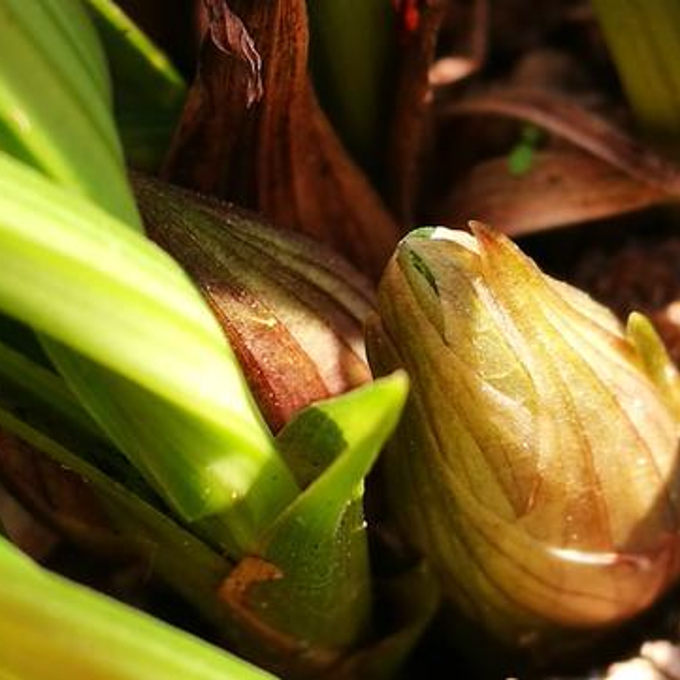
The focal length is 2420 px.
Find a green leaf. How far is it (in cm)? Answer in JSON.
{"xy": [324, 528], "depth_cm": 13.4}
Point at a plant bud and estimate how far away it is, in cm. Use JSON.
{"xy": [534, 437], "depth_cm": 13.9}
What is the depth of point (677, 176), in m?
0.16
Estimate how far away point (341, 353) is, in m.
0.14
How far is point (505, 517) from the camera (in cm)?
14.1
